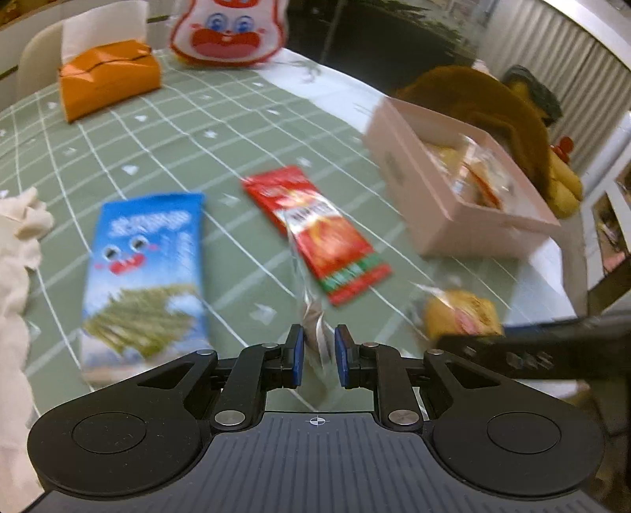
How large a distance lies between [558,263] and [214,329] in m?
0.475

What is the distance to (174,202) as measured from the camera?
0.697 feet

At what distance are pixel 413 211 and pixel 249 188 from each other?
0.156 metres

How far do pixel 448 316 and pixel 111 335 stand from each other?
0.723 ft

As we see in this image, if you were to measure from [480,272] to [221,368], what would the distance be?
27.7 cm

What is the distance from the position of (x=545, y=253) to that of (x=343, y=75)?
479 millimetres

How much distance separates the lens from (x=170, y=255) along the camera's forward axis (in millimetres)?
183

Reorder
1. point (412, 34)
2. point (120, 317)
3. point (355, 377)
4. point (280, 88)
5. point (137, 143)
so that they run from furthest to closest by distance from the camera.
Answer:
point (412, 34) → point (280, 88) → point (137, 143) → point (120, 317) → point (355, 377)

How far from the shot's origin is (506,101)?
0.584 meters

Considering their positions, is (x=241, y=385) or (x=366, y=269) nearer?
(x=241, y=385)

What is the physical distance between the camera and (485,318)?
7.42 inches

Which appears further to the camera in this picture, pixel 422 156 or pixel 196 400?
pixel 422 156

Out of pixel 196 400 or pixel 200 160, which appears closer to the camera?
pixel 196 400

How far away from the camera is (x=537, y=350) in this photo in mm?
107

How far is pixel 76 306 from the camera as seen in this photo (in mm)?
156

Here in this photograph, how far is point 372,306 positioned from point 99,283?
0.198 m

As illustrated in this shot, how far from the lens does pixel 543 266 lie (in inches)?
12.82

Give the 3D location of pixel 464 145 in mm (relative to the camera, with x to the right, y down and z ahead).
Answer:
(203, -158, 342)

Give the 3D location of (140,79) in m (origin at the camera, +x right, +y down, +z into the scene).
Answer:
(-0.250, -0.260, 0.309)

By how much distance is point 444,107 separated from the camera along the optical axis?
677 millimetres

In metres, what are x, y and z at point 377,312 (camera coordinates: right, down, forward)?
(0.047, 0.038, 0.218)

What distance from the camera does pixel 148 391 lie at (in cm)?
6.4

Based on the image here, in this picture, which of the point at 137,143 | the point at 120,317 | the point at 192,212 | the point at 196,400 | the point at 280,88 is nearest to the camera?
the point at 196,400
